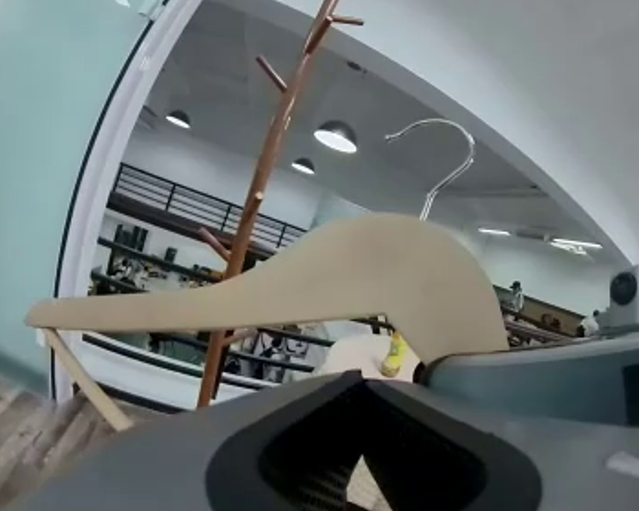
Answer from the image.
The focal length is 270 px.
Prompt: If you stretched a string from point column 349, row 145 straight to point column 565, row 139, how long would it be?
Response: Roughly 2.28 metres.

Prompt: Looking at this photo, what's the depth of the brown coat rack located at column 252, row 205?
Response: Approximately 0.67 metres.

Prompt: Quick one: depth of point column 453, row 117?
Response: Depth: 1.60 metres.

Prompt: what is distance of point column 544, row 83 to the camera
Response: Somewhere near 1.63 metres.

